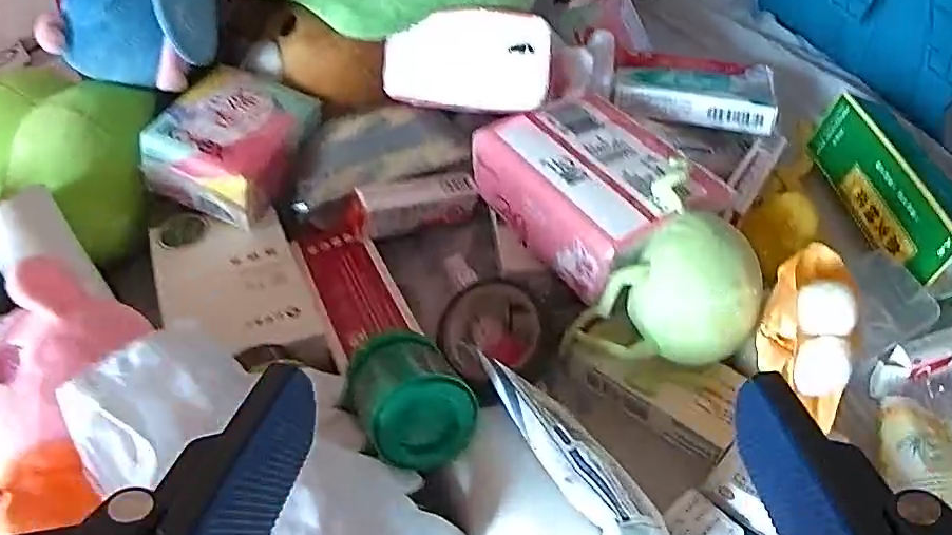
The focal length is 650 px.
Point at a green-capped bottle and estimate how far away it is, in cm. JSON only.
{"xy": [411, 401], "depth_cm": 21.2}
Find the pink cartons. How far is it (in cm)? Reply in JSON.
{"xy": [574, 185], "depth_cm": 30.5}
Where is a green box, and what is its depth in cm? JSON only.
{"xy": [907, 201], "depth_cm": 33.9}
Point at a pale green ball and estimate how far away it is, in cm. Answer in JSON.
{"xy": [690, 285], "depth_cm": 25.4}
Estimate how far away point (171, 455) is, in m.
0.162
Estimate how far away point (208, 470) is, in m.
0.081
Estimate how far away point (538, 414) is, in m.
0.219
